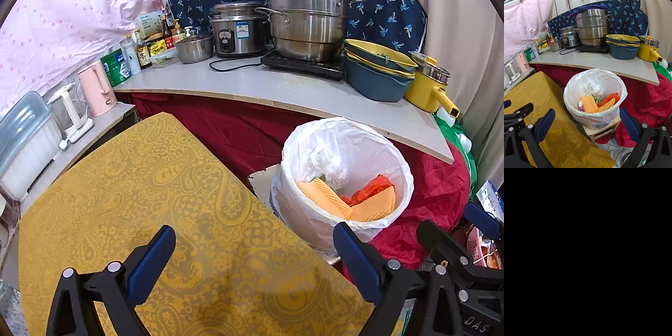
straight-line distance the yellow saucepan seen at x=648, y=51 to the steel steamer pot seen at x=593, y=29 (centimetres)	40.0
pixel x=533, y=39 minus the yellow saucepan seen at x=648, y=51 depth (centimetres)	51.7
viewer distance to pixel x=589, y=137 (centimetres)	46.3
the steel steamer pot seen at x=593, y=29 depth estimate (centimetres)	47.7
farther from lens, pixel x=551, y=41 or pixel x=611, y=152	pixel x=551, y=41
